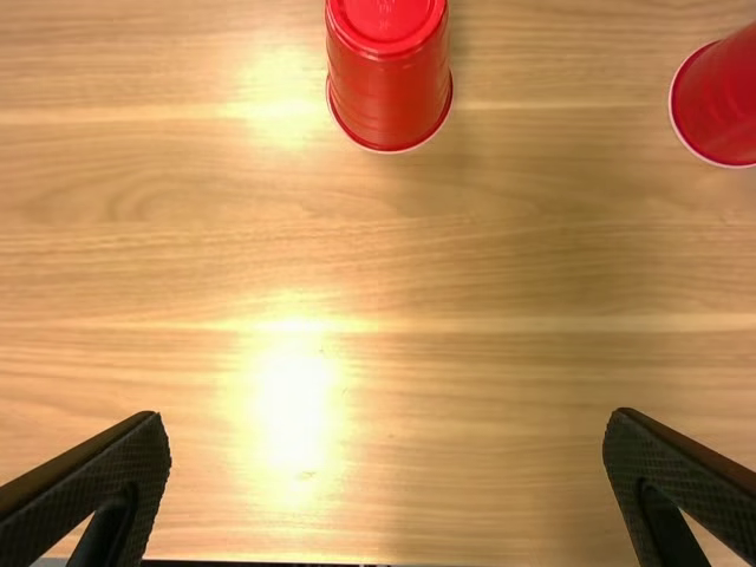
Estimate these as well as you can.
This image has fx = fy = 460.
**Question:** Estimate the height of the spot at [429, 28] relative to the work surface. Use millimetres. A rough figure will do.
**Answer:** 112

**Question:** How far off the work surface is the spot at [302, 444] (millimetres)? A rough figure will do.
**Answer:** 0

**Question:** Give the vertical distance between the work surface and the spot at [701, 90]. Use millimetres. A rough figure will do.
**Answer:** 26

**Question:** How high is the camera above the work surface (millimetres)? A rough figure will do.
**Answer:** 345

